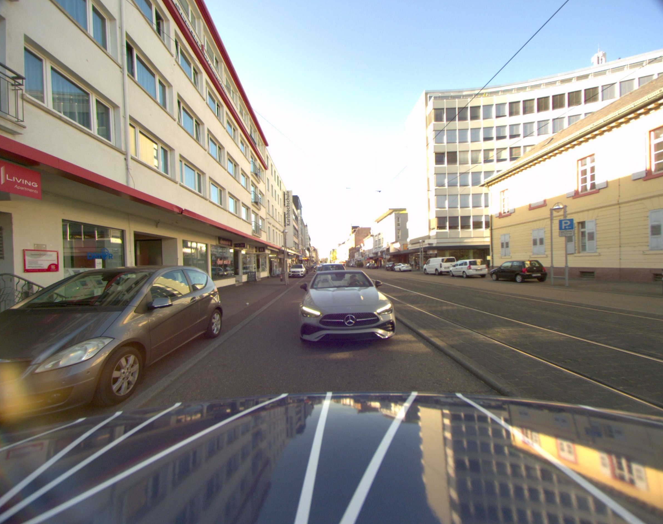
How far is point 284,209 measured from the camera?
4412 centimetres

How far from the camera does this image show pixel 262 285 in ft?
65.8

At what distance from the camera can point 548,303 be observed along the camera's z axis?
887cm

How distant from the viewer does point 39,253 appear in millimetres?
5737

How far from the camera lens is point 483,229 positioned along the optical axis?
3723 cm

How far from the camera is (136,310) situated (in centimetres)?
330

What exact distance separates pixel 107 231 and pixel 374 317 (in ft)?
27.6

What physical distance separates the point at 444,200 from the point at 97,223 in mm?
39230

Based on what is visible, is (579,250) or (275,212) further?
(275,212)

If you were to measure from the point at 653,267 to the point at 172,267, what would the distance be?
23318 mm

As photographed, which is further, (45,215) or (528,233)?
(528,233)

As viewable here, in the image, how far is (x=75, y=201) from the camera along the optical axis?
617cm

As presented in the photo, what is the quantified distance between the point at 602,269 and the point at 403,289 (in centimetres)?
1209

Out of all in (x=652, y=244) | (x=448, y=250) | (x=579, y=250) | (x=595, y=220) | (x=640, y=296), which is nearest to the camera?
(x=640, y=296)

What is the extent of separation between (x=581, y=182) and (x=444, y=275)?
13.6m

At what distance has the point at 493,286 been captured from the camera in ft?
50.8

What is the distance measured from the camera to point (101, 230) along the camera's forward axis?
7.35m

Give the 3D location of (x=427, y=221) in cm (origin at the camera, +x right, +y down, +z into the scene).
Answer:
(1507, -631, 3992)

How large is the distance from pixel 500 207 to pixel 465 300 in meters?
18.5

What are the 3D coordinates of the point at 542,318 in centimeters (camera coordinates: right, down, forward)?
(557, 148, 665)

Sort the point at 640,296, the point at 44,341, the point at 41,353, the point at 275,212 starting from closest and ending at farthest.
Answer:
the point at 41,353 → the point at 44,341 → the point at 640,296 → the point at 275,212

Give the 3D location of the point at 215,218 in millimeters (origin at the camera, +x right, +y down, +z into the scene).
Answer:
(-7043, -2637, 15222)
